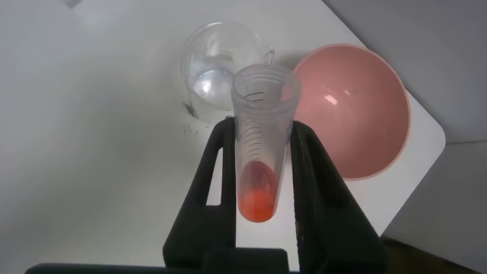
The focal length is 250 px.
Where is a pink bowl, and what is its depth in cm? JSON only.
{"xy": [354, 103], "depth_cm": 31.7}
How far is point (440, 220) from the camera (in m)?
0.54
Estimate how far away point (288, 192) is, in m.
0.32
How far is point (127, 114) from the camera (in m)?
0.29
